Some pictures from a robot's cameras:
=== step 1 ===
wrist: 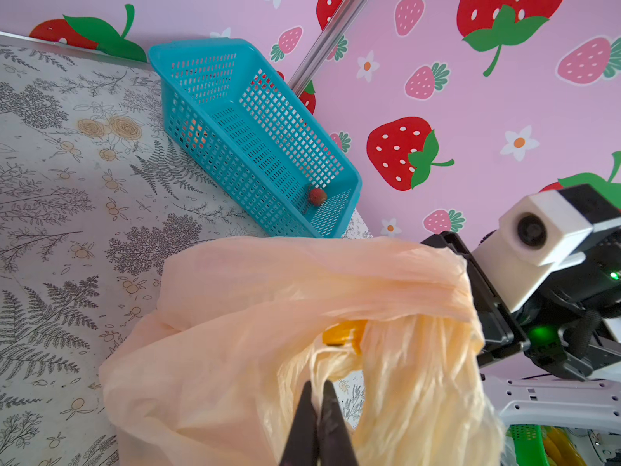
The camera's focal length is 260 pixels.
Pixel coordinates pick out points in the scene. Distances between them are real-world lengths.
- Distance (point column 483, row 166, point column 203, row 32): 0.642 meters.
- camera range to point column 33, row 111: 0.328 meters.
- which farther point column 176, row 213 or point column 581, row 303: Point column 176, row 213.
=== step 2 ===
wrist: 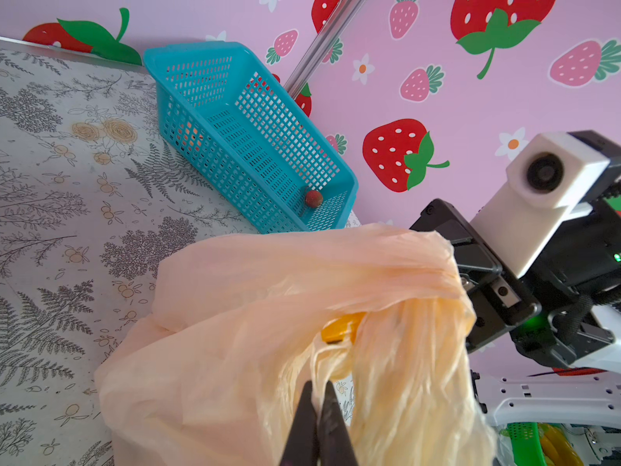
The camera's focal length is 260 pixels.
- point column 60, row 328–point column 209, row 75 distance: 0.416 meters.
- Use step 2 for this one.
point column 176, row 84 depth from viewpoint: 0.419 meters.
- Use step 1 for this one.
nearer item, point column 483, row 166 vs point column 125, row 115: Point column 125, row 115.
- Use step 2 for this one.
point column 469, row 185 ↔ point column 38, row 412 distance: 0.766 meters.
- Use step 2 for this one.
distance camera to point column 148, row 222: 0.357 meters.
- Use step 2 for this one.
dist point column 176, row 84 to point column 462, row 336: 0.486 meters.
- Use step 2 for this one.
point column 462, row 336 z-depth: 0.098 meters.
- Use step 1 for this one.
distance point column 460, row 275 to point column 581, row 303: 0.203 meters.
